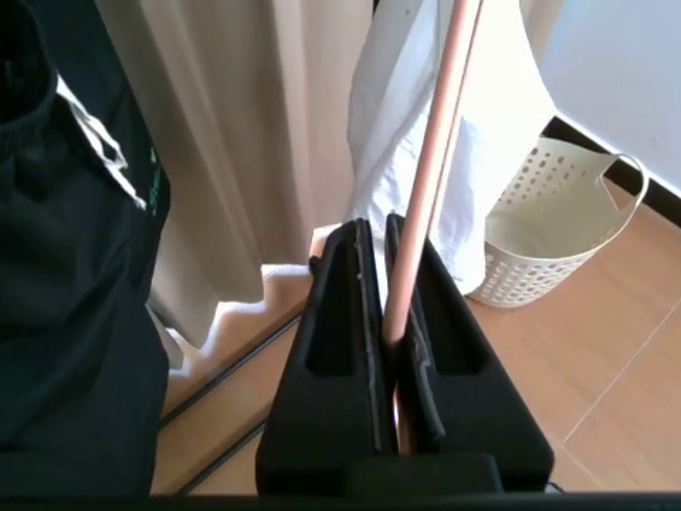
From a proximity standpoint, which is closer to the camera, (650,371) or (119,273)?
(119,273)

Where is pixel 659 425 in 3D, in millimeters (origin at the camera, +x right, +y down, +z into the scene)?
(800, 426, 1157)

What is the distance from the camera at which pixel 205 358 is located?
126.9cm

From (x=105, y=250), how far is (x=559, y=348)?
1190 mm

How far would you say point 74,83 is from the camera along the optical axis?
0.41 m

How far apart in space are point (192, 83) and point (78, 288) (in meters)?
0.43

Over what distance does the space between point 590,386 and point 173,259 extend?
3.574ft

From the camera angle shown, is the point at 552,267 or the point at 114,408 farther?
the point at 552,267

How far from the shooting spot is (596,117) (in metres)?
1.49

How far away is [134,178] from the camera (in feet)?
1.69

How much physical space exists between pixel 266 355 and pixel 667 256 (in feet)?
4.11

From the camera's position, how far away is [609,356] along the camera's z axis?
1257mm

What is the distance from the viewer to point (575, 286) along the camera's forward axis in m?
1.37

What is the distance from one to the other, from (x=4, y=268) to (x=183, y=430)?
96.2 cm

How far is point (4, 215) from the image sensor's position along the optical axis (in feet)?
1.05

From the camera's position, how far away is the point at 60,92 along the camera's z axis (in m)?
0.38

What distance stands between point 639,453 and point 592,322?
349 millimetres

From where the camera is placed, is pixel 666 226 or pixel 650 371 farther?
pixel 666 226

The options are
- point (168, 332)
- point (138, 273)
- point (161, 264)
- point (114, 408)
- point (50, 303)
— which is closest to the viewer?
point (50, 303)

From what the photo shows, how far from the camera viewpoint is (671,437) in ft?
3.74

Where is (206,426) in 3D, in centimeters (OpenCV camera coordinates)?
(-34.0, 43.3, 117.5)

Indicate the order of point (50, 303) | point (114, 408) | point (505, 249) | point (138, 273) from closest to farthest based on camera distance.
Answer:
point (50, 303) < point (114, 408) < point (138, 273) < point (505, 249)

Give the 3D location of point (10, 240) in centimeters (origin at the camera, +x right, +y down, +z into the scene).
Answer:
(-23.5, -1.1, 32.9)
